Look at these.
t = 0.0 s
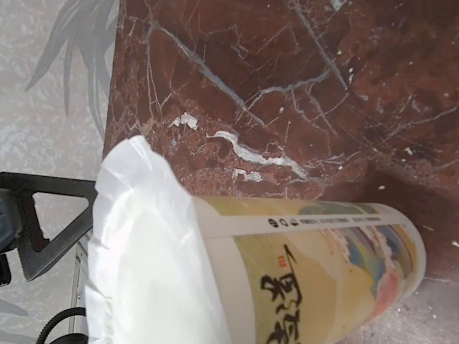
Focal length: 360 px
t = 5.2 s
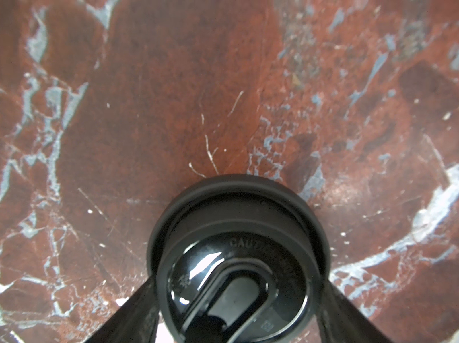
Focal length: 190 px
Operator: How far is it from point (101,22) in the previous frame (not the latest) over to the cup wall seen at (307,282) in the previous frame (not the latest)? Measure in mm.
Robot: 565
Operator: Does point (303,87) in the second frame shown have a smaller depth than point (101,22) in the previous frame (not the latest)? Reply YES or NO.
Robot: YES
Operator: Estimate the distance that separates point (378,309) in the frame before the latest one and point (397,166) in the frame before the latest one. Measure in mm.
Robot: 88
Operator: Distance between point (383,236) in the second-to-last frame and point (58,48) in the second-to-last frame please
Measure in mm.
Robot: 536
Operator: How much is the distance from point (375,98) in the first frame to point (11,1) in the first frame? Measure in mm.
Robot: 503
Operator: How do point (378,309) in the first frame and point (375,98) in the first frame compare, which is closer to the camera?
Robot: point (378,309) in the first frame
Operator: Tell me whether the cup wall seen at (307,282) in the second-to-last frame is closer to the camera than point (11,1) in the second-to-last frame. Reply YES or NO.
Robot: YES
